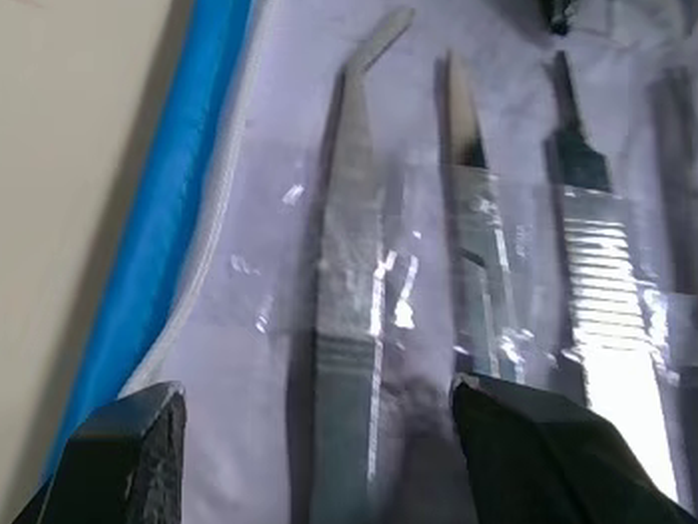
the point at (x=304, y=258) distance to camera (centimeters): 11.5
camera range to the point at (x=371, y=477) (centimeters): 9.9
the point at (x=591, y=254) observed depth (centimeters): 12.3
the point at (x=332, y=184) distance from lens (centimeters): 12.1
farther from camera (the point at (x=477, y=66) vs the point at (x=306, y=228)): point at (x=477, y=66)
